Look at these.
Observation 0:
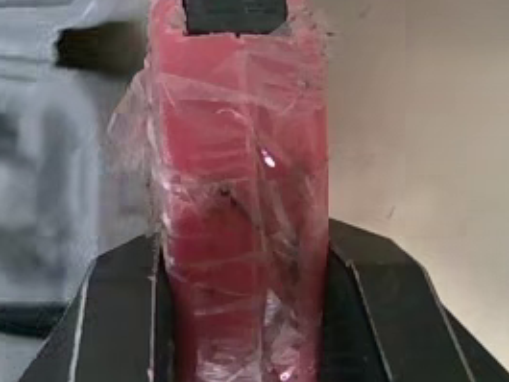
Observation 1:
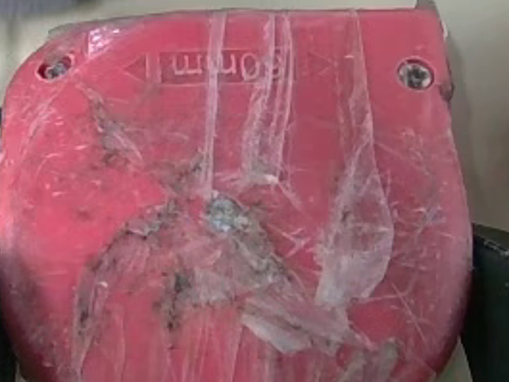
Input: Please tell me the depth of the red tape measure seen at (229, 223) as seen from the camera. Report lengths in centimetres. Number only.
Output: 8.6
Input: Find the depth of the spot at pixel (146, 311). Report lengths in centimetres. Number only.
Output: 8.2
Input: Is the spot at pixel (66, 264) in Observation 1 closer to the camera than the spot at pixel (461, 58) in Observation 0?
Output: Yes
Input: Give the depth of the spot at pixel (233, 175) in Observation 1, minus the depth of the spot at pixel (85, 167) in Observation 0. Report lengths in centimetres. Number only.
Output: -6.5
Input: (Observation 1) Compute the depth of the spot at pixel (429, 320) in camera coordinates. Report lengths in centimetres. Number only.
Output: 8.5
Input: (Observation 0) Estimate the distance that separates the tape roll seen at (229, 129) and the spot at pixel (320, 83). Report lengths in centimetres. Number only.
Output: 1.1
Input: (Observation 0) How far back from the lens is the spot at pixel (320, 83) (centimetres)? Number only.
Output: 7.9
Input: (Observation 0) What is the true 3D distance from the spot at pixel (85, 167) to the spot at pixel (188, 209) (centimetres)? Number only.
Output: 8.3
